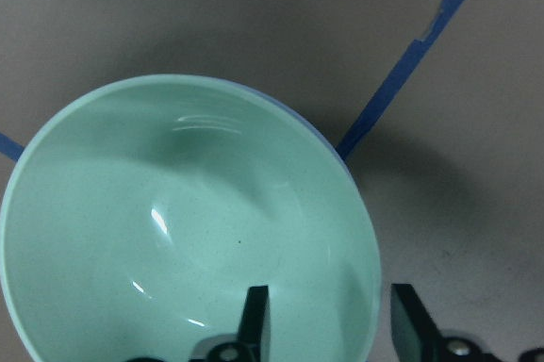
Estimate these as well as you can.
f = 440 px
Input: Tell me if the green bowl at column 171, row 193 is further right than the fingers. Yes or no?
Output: No.
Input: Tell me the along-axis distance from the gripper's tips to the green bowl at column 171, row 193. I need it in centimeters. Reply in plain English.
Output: To be level with the green bowl at column 171, row 193, the gripper must still advance 8.0 centimeters.
